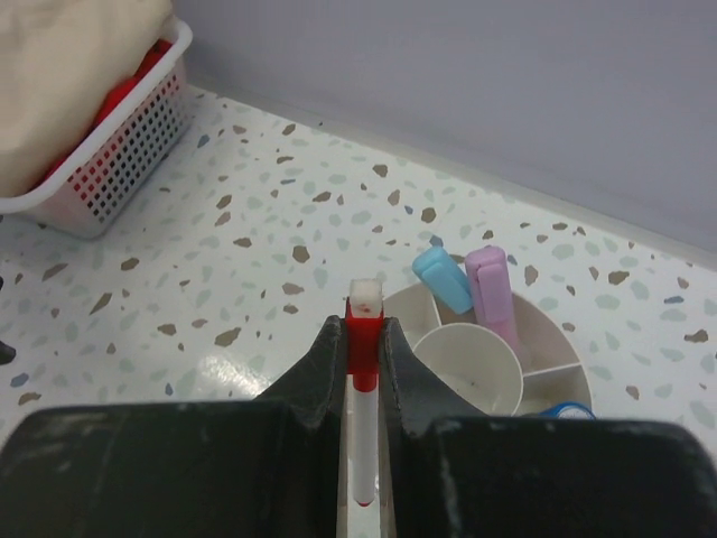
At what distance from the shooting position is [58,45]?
0.393m

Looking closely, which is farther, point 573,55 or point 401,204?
point 401,204

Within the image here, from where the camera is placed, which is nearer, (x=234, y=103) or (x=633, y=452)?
(x=633, y=452)

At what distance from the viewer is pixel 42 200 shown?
349 mm

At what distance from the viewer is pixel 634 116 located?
1.103 ft

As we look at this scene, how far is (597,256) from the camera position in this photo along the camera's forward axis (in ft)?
1.297

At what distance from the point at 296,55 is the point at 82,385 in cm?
38.4

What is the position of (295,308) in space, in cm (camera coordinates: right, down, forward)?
(-6.5, 3.0, 39.7)

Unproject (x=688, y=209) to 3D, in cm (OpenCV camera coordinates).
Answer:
(28.0, -5.8, 38.0)

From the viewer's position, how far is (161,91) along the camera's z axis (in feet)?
1.456

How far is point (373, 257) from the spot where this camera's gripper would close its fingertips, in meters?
0.269

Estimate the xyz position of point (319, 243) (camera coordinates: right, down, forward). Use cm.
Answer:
(-4.6, -3.1, 42.9)

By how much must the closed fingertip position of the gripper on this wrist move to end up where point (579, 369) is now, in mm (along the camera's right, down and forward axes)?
(125, 37, 106)

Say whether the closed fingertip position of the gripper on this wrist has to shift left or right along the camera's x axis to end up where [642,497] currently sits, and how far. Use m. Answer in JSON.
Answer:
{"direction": "right", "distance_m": 0.021}

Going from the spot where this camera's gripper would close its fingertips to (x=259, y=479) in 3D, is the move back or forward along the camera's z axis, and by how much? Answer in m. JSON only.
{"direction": "back", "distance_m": 0.106}

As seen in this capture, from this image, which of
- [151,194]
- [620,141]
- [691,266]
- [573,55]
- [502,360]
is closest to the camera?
[502,360]

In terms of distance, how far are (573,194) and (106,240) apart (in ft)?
1.559

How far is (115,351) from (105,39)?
0.284 meters

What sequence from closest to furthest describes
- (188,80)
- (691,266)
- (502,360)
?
(502,360)
(691,266)
(188,80)

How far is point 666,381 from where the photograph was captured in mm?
336

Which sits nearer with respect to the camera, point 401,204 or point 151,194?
point 401,204

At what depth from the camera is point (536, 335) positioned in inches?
11.08

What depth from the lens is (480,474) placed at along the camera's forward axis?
34 millimetres

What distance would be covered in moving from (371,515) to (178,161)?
419mm

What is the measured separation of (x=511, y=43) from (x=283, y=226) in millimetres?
257

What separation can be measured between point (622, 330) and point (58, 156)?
0.507 metres

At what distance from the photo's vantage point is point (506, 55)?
0.350 m
